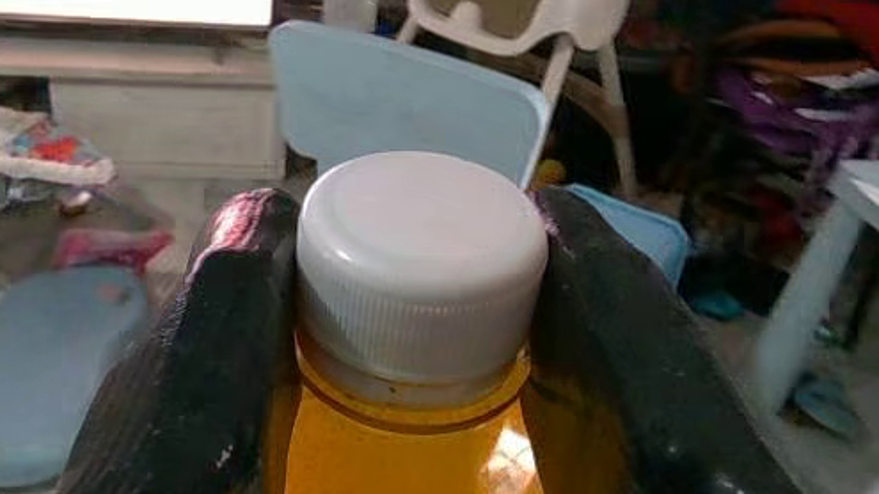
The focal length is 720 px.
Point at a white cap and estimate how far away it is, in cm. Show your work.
Location: (423, 249)
Edges: (300, 278), (540, 278)
Size in the image = 540 - 300 = 240 px
Actual size ≈ 2.5 cm
Depth = focal length * actual size / size in the image = 720 * 2.5 / 240 = 7.5 cm
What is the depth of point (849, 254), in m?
1.090
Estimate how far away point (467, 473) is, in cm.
8.5
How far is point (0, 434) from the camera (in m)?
1.010
